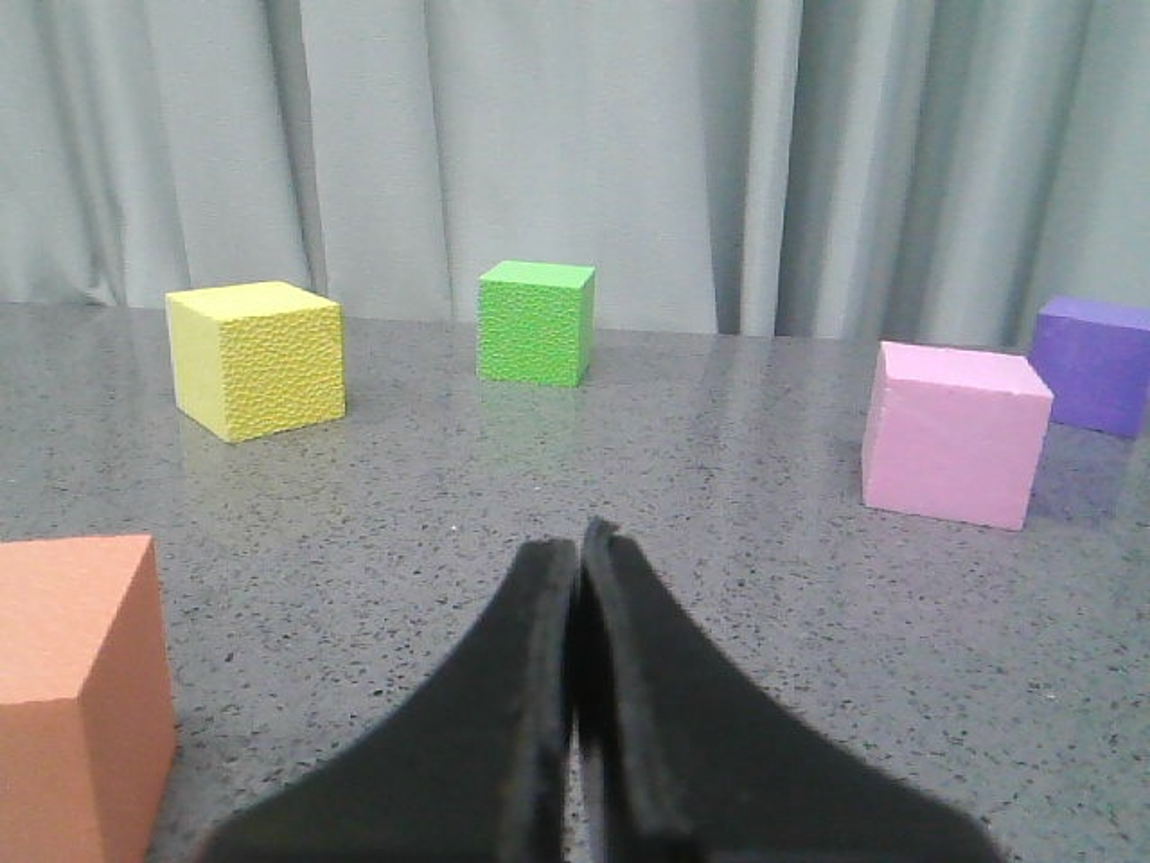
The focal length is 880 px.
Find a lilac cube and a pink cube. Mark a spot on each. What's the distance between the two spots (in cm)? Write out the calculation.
Lilac cube: pixel (1091, 346), depth ≈ 47.9 cm
Pink cube: pixel (956, 421), depth ≈ 36.0 cm
Difference across the image ≈ 12.8 cm
Depth difference = 47.9 - 36.0 = 11.9 cm
Total distance = sqrt(difference across the image^2 + depth difference^2) = sqrt(12.8^2 + 11.9^2) = 17.5 cm
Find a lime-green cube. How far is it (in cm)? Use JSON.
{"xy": [536, 306], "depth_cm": 50.2}
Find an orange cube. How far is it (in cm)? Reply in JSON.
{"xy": [85, 682], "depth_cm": 16.0}
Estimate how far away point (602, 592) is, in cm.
10.2
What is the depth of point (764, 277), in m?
0.647
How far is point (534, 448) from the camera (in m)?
0.426
